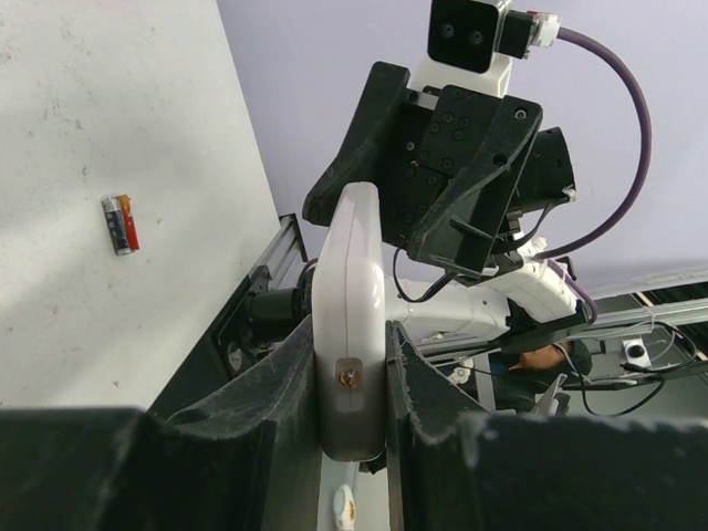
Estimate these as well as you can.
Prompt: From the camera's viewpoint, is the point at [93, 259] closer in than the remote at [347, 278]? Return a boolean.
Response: false

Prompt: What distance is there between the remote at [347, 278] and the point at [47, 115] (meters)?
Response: 0.309 meters

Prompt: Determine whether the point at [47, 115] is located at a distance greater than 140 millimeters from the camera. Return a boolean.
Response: true

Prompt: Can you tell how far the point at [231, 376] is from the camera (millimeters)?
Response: 506 millimeters

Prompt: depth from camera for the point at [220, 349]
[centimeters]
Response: 49.3 centimeters

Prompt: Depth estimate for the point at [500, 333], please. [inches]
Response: 23.4 inches

